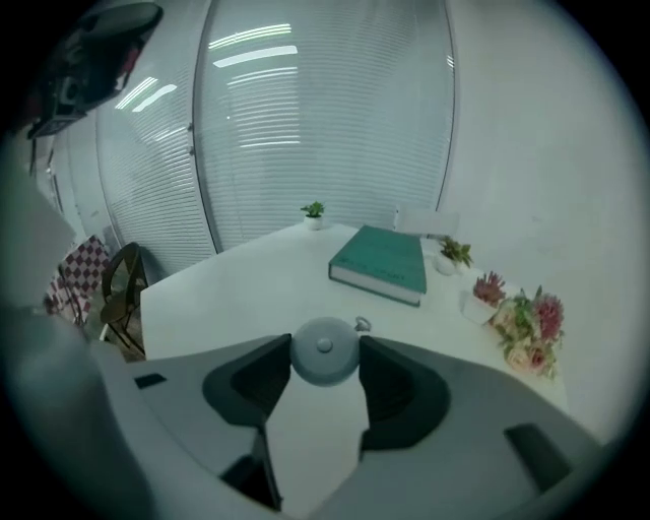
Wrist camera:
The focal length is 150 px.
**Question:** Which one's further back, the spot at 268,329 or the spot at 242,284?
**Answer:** the spot at 242,284

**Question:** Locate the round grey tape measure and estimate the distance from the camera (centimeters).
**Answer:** 324,358, 9.4 cm

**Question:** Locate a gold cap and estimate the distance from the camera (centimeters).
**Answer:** no gold cap visible

